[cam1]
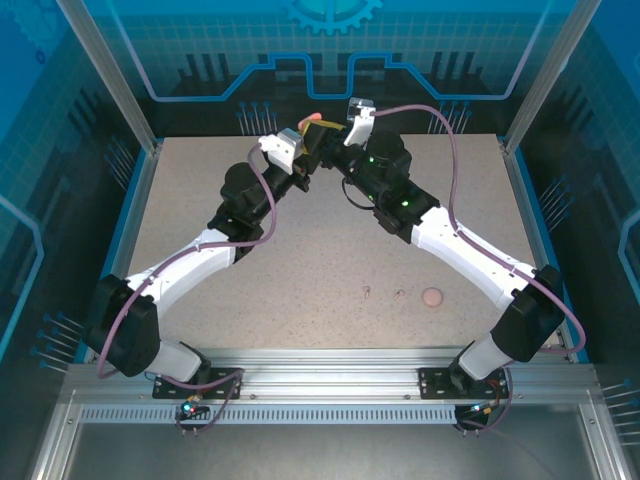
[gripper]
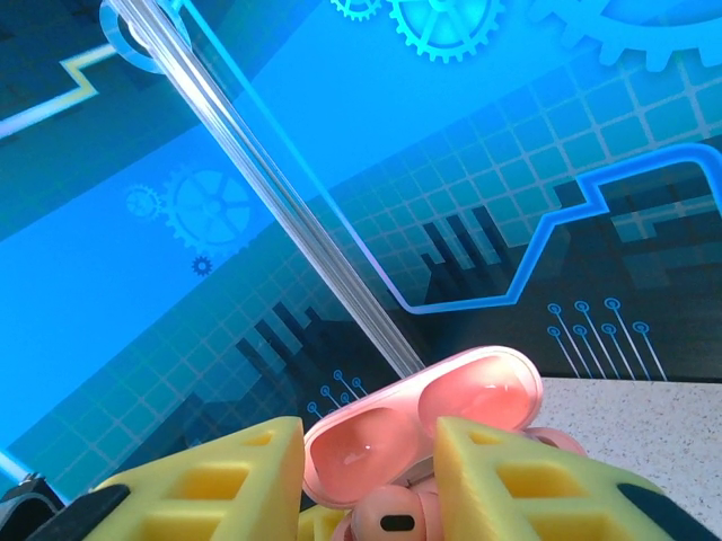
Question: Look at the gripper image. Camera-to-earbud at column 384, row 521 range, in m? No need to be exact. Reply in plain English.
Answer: Looks like 0.09 m.

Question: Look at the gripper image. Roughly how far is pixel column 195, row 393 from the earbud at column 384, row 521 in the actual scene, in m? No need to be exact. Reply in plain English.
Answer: About 0.61 m, straight-line.

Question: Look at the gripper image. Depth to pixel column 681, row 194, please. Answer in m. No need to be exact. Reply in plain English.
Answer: The camera is 0.41 m from pixel column 681, row 194.

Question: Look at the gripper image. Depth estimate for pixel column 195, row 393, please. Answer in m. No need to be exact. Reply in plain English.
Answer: Its depth is about 0.64 m.

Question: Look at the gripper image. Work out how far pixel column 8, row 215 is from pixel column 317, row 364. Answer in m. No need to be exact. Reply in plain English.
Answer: Straight line: 0.48 m.

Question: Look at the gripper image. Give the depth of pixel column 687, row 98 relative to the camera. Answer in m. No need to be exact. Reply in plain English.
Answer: The camera is 0.36 m from pixel column 687, row 98.

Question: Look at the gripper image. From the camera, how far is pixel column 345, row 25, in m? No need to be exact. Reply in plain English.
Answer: It's roughly 0.50 m from the lens.

